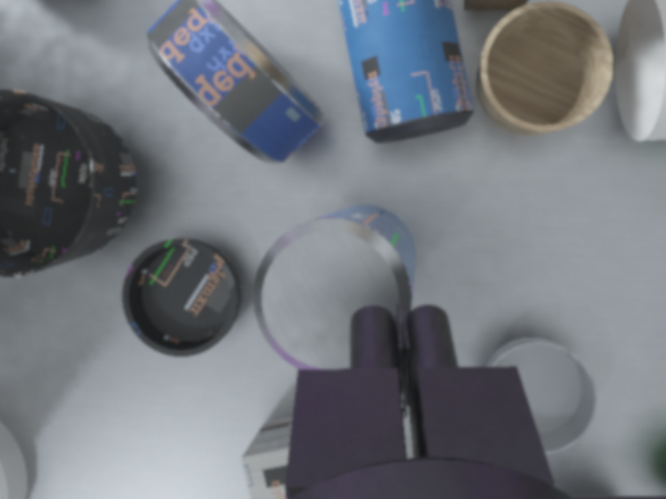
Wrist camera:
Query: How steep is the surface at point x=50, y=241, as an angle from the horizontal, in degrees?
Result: 0
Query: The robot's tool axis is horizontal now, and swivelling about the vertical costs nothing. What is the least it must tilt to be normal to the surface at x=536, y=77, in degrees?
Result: 90
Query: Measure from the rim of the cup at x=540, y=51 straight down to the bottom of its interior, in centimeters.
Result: 4
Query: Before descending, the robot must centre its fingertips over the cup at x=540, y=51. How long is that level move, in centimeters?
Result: 11
